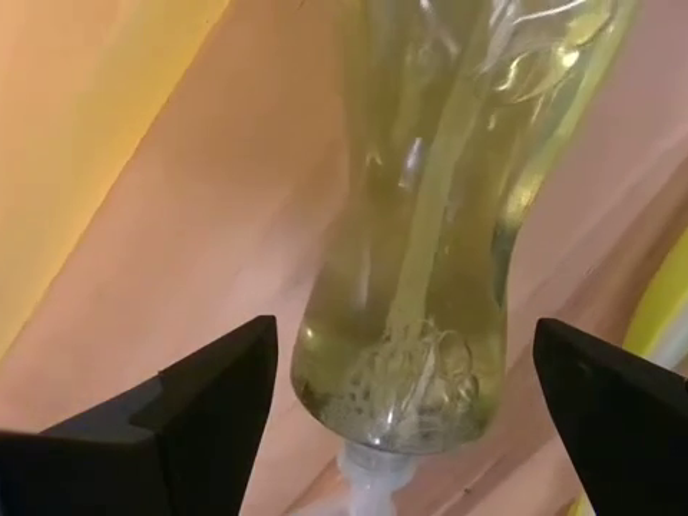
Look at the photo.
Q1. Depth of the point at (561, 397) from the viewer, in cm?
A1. 9.2

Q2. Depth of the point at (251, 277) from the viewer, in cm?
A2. 16.8

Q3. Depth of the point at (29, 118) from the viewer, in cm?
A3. 15.0

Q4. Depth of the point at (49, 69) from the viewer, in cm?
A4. 14.6

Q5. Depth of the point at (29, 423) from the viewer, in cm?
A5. 18.6

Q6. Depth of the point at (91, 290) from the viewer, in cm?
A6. 16.9

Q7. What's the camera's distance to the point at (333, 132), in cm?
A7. 15.2

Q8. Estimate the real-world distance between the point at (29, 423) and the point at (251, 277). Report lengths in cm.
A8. 10.7

